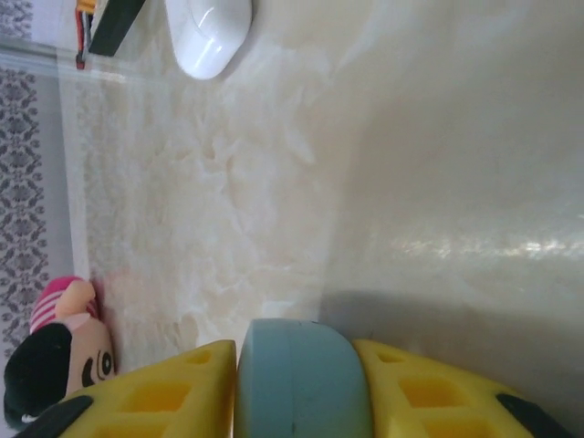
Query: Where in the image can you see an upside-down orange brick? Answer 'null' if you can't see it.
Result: null
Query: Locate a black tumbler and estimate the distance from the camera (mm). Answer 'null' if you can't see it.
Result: null
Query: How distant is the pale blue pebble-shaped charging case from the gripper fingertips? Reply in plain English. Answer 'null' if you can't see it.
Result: The pale blue pebble-shaped charging case sits 18 mm from the gripper's fingertips.
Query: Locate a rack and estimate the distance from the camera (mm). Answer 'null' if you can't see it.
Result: null
